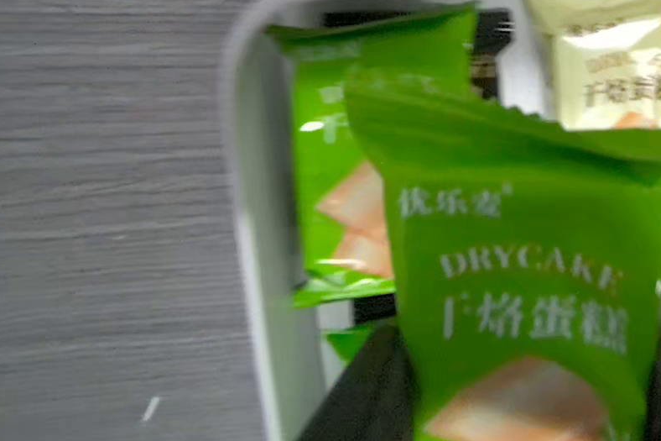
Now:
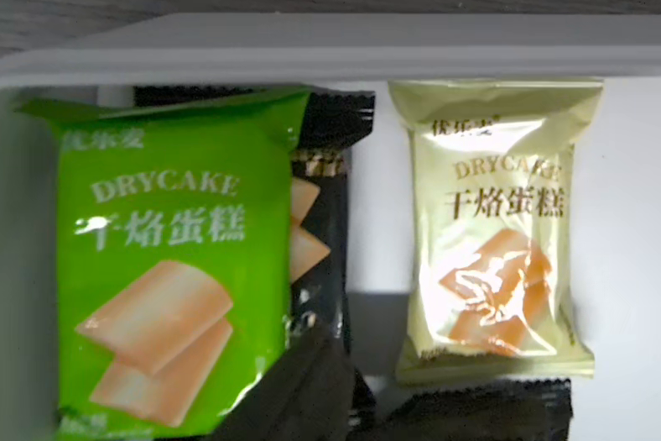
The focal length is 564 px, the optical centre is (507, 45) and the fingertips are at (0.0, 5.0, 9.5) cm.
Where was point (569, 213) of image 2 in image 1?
out of view
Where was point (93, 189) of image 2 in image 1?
[321, 93]
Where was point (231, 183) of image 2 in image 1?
[429, 83]
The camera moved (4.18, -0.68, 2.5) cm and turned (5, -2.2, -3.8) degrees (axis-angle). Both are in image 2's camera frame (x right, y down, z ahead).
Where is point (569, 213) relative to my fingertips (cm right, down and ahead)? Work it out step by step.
In image 1: out of view, so can't triangulate
Estimated depth ≈ 14.0 cm
Right of the camera ≈ 1.5 cm
Down from the camera ≈ 3.9 cm
From the fingertips = (right, down, depth) − fingertips = (1.5, 3.9, 14.0) − (0.0, 5.0, 9.5) = (1.5, -1.1, 4.5) cm
Would closing now pinch that exact spot? no
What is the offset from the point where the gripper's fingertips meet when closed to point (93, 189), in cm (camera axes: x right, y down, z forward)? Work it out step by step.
In image 1: (321, 93)
Lens distortion: small
Without the rotation = (321, 93) rotated by (-5, 2.2, 3.8) degrees = (339, 130)
Parallax in x = 339 − 93 = 246 px
Pixels from centre = 339 − 507 = -168 px
Depth = (focal length × move right − pixels from centre × move ahead) / parallax = (564 × 4.18 − (-168) × 2.5) / 246 = (2357.52 − (-420)) / 246 = 2777.52 / 246 = 11.3 cm
Right of the camera ≈ -8.3 cm
Down from the camera ≈ 2.7 cm
From the fingertips = (right, down, depth) − fingertips = (-8.3, 2.7, 11.3) − (0.0, 5.0, 9.5) = (-8.3, -2.3, 1.8) cm
Would closing now pinch that exact spot? no
